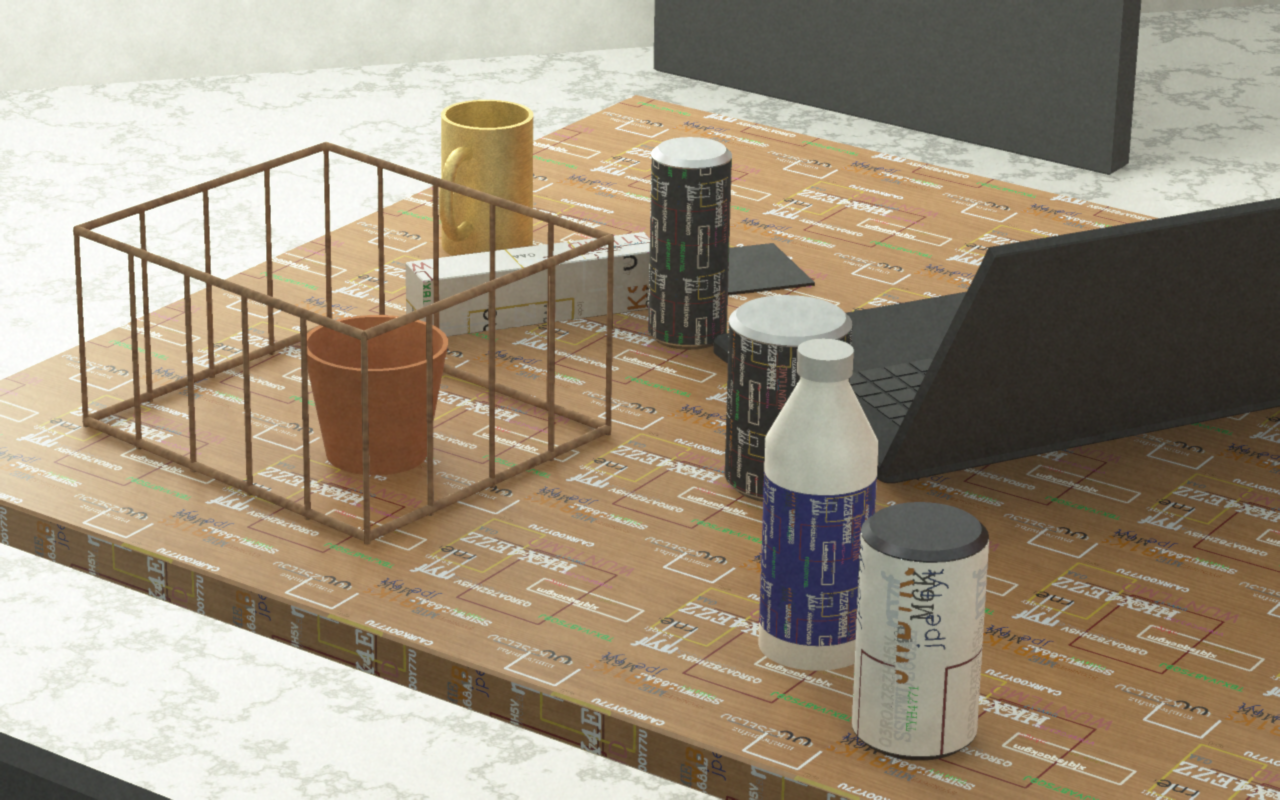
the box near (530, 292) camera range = 2.36 meters
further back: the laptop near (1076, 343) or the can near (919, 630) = the laptop
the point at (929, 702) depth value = 1.81 meters
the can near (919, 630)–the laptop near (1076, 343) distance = 0.36 meters
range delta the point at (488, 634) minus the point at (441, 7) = -3.00 meters
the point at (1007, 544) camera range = 2.07 meters
